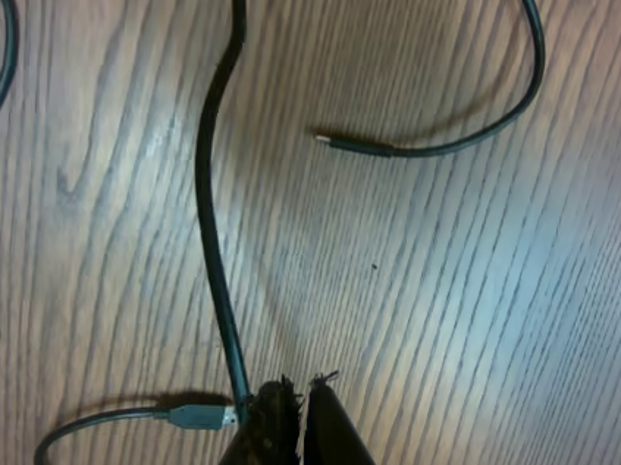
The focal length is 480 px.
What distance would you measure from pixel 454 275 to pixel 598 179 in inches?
3.61

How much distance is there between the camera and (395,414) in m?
0.275

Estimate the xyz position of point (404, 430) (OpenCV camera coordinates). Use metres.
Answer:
(0.055, 0.116, 0.279)

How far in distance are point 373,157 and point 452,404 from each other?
154 mm

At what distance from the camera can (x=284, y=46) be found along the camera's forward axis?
8.40 inches

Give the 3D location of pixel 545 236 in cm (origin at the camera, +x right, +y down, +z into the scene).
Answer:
(12.7, 0.2, 25.8)

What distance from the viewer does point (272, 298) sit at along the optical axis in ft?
0.803

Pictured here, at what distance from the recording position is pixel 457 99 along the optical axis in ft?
0.757

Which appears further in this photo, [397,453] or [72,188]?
[397,453]

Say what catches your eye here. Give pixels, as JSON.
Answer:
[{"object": "cables", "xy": [207, 222]}]

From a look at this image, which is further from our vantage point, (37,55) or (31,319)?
(31,319)

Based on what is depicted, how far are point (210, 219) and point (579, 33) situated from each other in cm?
20.0

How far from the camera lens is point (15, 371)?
0.236 metres

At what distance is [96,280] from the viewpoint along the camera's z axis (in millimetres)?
229

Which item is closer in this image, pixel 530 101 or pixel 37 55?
pixel 37 55

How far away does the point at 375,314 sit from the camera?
256 mm

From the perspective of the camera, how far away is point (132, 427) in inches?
9.98

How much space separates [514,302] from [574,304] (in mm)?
38
